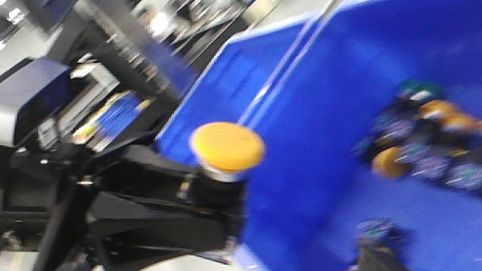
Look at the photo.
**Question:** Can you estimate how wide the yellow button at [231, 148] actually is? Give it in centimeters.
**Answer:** Approx. 3.9 centimeters

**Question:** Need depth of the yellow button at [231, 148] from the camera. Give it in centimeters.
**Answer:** Approx. 24.9 centimeters

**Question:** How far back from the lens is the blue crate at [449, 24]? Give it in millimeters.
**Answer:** Approx. 484 millimeters

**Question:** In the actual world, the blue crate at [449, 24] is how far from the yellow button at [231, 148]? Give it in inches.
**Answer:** Approx. 13.8 inches

